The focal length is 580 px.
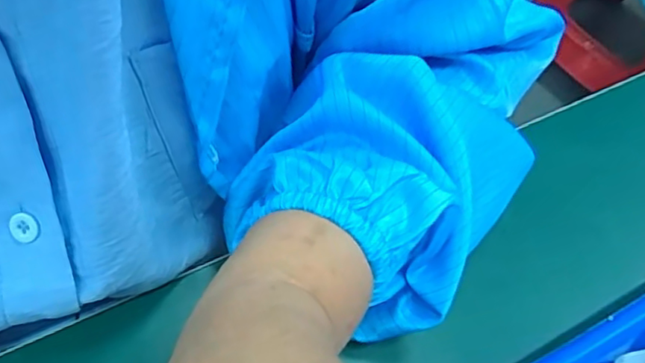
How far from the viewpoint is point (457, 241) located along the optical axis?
0.255 m

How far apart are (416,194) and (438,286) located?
0.049m

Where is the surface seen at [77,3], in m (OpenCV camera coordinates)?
(-0.071, -0.052, 0.162)

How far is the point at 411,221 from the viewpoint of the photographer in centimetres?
23.2

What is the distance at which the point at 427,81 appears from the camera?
0.818 ft

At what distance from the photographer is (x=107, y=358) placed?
0.864 ft

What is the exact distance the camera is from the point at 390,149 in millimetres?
248

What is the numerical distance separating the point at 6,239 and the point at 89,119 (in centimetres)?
7.3

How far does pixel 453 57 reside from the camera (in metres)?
0.289

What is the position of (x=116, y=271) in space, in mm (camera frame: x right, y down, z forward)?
(-84, 37, 224)

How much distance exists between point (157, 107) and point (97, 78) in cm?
4.4

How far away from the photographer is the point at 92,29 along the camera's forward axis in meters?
0.165

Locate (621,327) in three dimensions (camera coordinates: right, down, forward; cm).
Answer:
(14.2, 7.2, 31.0)

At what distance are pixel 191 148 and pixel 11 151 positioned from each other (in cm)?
7.2

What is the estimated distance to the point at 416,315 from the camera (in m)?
0.264

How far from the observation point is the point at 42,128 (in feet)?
0.644
